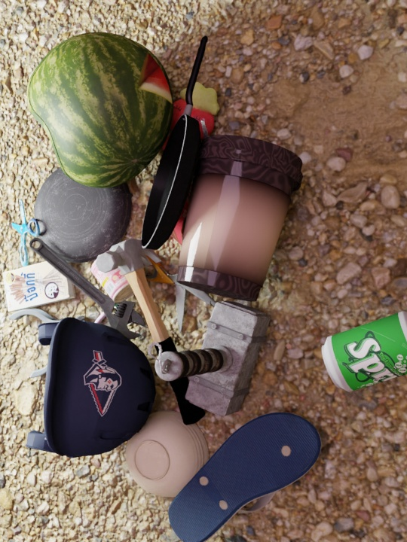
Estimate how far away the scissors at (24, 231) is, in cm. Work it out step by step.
Edges: (20, 199), (25, 266)
Physical size across the view ≈ 13.1 cm
Apparent size = √((25 - 20)² + (266 - 199)²) = 67 px
Focal length ≈ 690 px
Distance from the camera = focal length · physical size / apparent size = 690 · 13.1 / 67 = 134.9 cm
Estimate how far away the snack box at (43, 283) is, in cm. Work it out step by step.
Edges: (5, 301), (73, 286)
Physical size across the view ≈ 13.8 cm
Apparent size = √((73 - 5)² + (301 - 286)²) = 70 px
Distance from the camera = focal length · physical size / apparent size = 690 · 13.8 / 70 = 136.0 cm
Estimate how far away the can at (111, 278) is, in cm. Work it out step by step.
Edges: (96, 259), (123, 300)
Physical size across the view ≈ 8.9 cm
Apparent size = √((123 - 96)² + (300 - 259)²) = 49 px
Distance from the camera = focal length · physical size / apparent size = 690 · 8.9 / 49 = 125.3 cm
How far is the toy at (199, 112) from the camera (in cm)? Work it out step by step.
Edges: (213, 88), (201, 135)
Physical size across the view ≈ 8.5 cm
Apparent size = √((213 - 201)² + (135 - 88)²) = 49 px
Distance from the camera = focal length · physical size / apparent size = 690 · 8.5 / 49 = 119.7 cm
